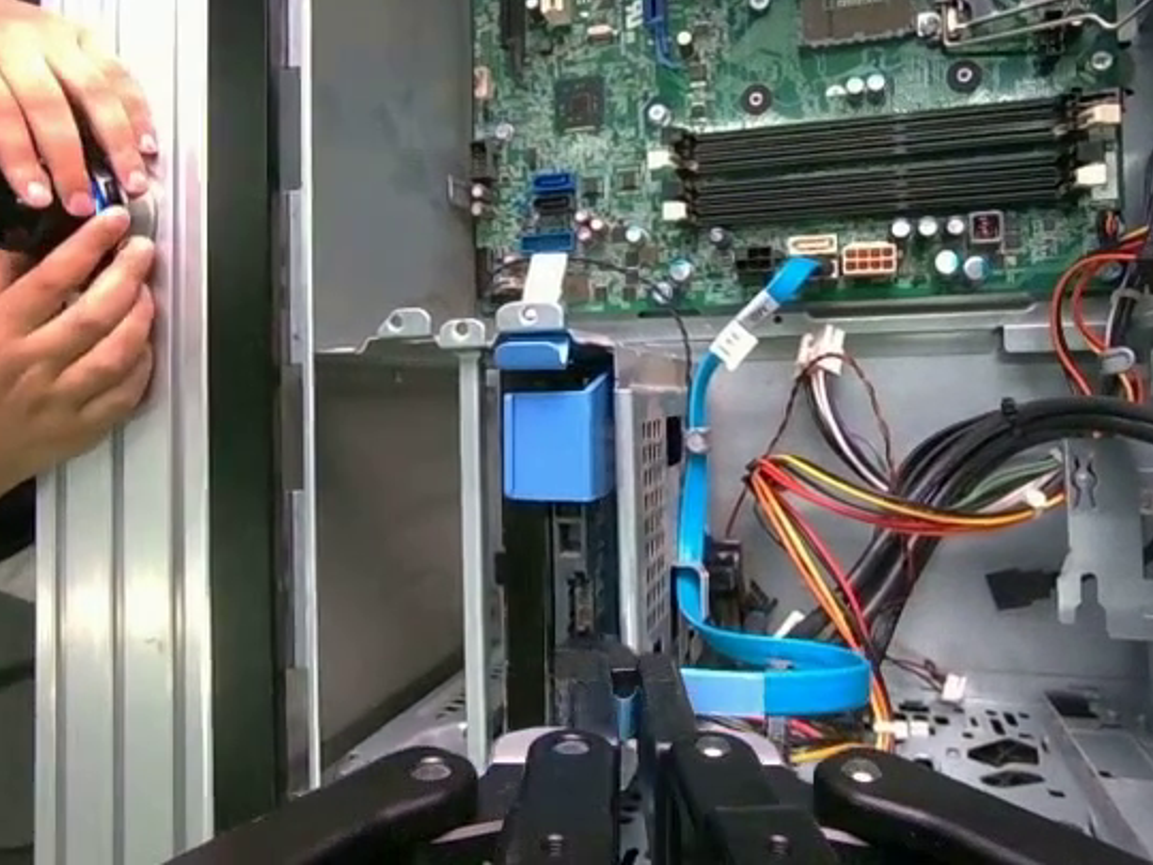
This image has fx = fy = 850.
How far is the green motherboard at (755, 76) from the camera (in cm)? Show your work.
Actual size ~ 24.5 cm
Opposite edges: (477, 76), (1126, 76)
Size in pixels = 1126 - 477 = 649 px
Distance from the camera = focal length * actual size / size in pixels = 850 * 24.5 / 649 = 32.1 cm
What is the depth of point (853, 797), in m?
0.10
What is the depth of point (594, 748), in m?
0.11
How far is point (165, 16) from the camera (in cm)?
44.2
